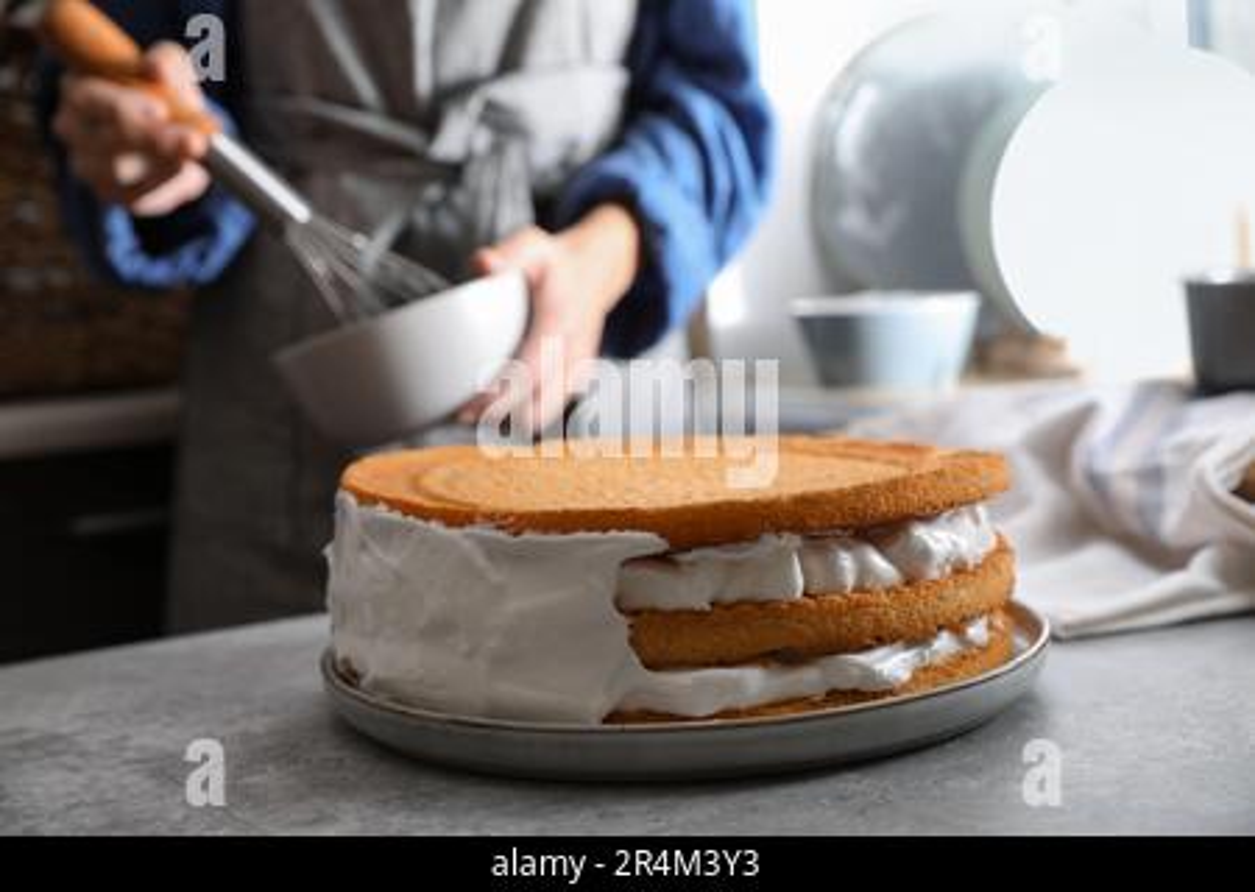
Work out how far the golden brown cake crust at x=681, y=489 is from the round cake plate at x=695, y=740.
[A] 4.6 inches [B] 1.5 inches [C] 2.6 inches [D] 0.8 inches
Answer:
A
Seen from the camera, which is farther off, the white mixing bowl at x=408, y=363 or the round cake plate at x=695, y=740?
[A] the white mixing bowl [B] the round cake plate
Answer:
A
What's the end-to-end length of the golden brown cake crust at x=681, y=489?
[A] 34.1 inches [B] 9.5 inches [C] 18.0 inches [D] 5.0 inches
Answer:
B
